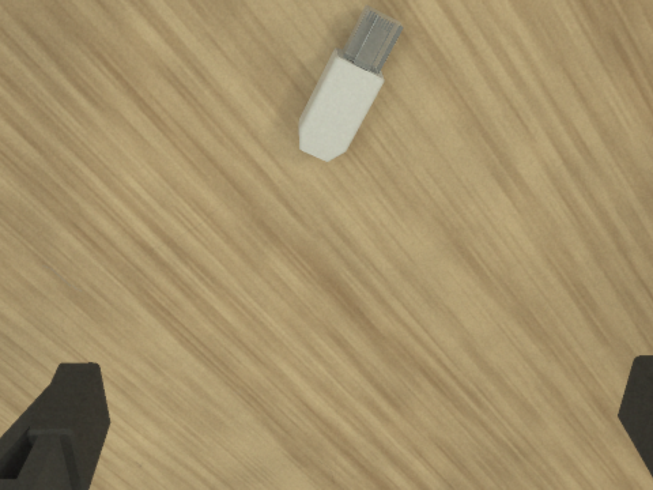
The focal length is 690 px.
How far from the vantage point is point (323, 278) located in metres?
0.25

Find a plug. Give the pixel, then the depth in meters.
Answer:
(347, 86), 0.202 meters

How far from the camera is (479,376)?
27.4 cm

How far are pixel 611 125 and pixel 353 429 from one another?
0.15m

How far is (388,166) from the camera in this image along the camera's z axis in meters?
0.23

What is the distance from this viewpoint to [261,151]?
0.737 ft

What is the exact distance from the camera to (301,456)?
0.29 meters

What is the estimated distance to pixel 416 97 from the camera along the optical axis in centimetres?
21.7

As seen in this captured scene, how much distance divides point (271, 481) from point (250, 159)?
0.492 ft

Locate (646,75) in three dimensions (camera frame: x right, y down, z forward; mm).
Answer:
(98, -52, 216)

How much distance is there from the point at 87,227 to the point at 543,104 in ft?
0.51

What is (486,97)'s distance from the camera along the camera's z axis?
218mm

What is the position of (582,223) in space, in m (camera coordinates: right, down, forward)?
(0.088, -0.007, 0.241)

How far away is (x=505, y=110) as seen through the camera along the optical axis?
0.22m
